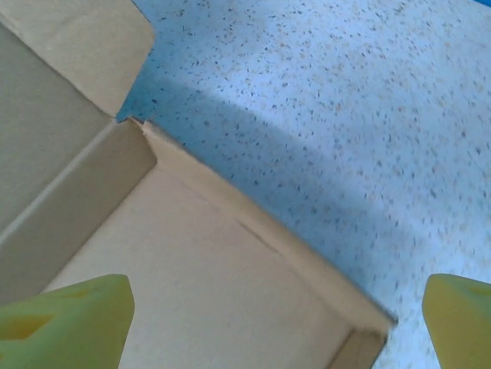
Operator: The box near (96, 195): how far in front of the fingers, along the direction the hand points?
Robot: 10 cm forward.
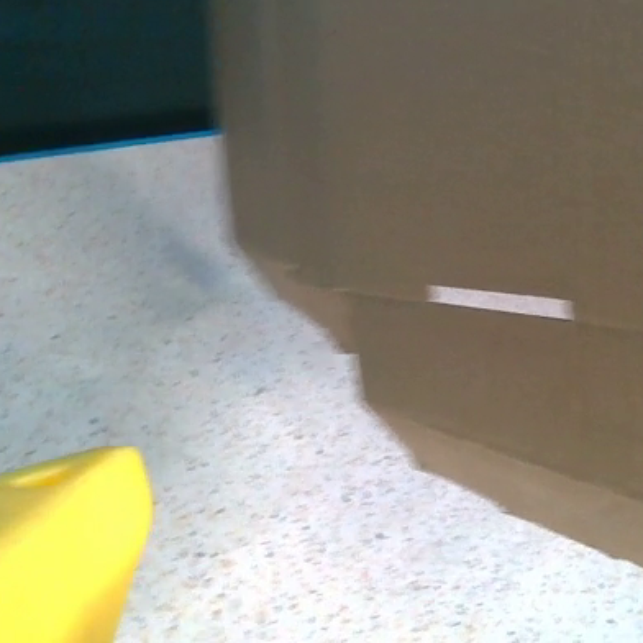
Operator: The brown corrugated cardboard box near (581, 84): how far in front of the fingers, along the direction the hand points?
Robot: 11 cm forward.
